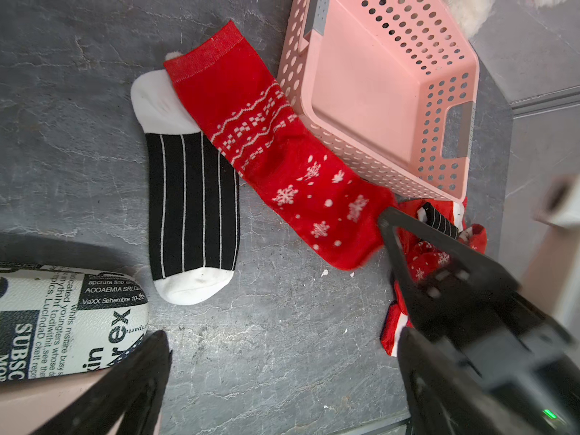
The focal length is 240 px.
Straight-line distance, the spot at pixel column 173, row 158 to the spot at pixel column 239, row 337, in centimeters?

17.6 cm

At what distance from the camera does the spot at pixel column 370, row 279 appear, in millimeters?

366 mm

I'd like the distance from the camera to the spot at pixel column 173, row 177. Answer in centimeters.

20.4 cm

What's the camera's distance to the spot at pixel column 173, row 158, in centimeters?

20.3 cm

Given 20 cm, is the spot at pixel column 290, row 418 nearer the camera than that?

No

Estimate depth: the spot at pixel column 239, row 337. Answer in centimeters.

25.3 cm

